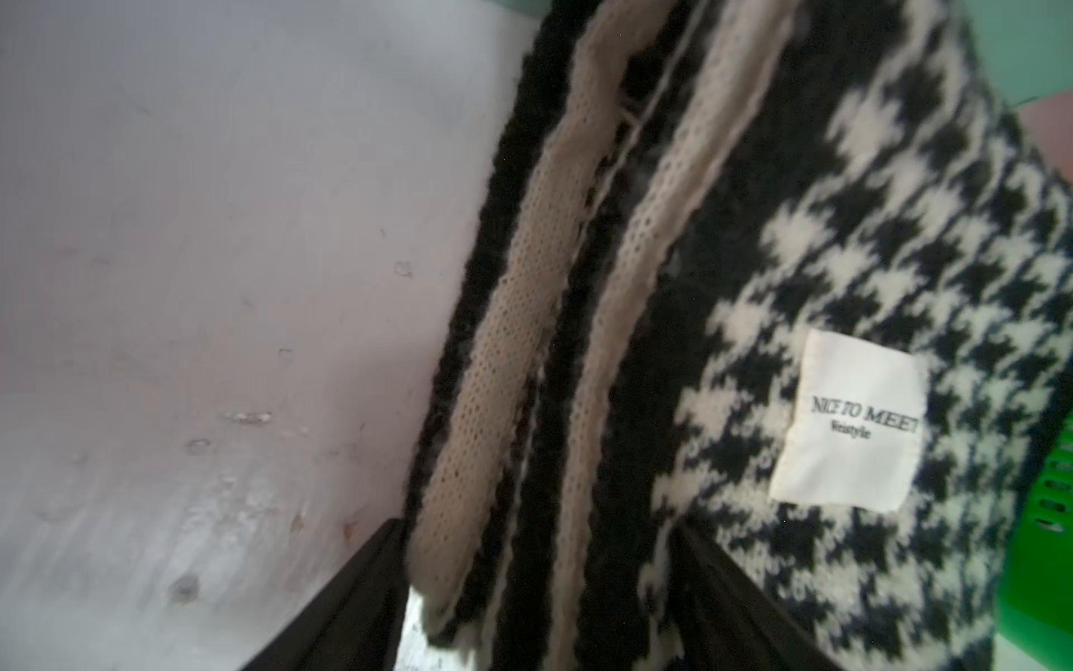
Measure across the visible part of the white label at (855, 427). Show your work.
True span: about 4.0 cm
Edges: (836, 505), (876, 344)
Span in pixels = sqrt((876 - 836)^2 + (505 - 344)^2) = 166 px
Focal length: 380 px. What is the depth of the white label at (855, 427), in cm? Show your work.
Depth = focal length * true span / span in pixels = 380 * 4.0 / 166 = 9.2 cm
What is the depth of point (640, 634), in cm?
6.9
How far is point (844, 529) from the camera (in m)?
0.10
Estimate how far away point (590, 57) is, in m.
0.08
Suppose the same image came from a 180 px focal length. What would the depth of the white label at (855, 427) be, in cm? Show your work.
Depth = focal length * true span / span in pixels = 180 * 4.0 / 166 = 4.3 cm
